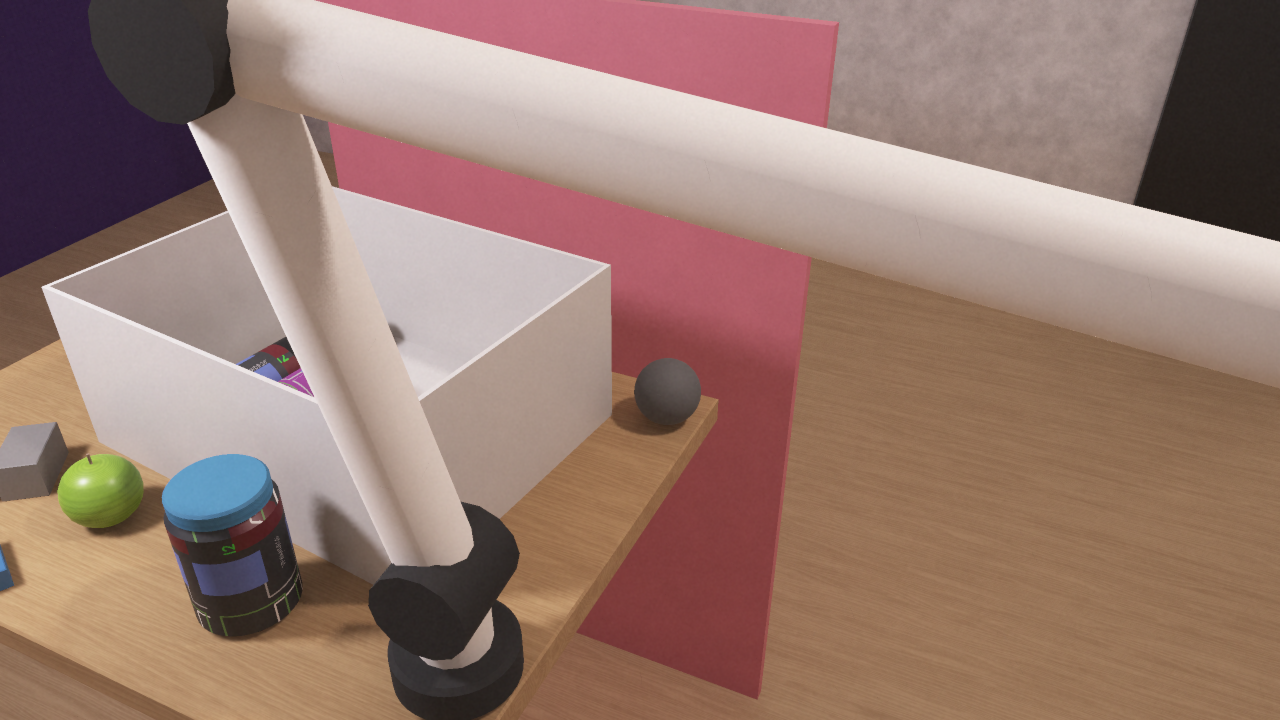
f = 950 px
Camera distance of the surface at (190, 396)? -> around 77.9 cm
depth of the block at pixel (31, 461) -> around 83.5 cm
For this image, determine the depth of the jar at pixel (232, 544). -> around 66.7 cm
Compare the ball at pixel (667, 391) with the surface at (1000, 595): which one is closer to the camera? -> the ball at pixel (667, 391)
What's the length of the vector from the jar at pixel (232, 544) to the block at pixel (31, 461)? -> around 30.3 cm
